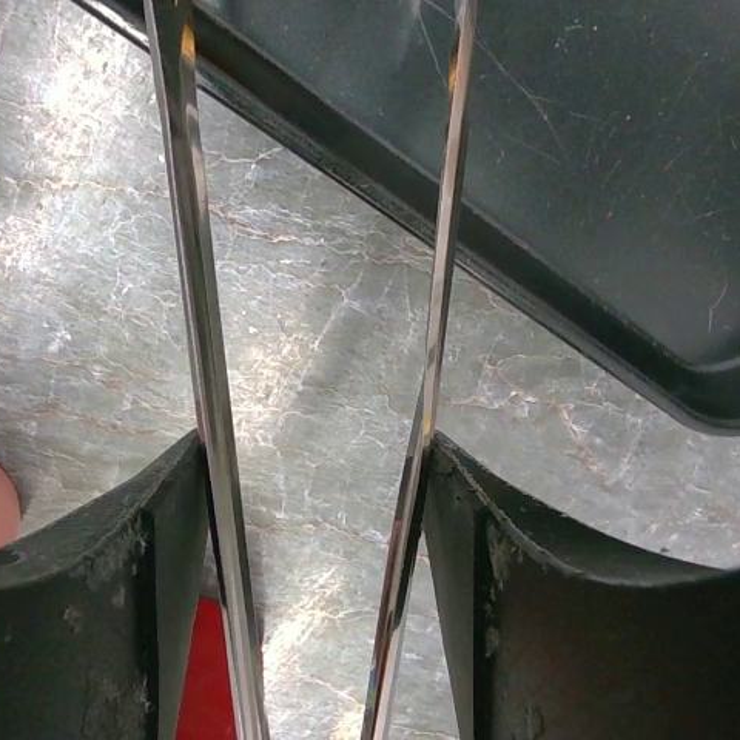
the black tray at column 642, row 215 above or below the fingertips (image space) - above
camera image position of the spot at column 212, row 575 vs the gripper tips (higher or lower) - lower
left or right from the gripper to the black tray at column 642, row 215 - right
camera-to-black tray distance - 19.9 cm
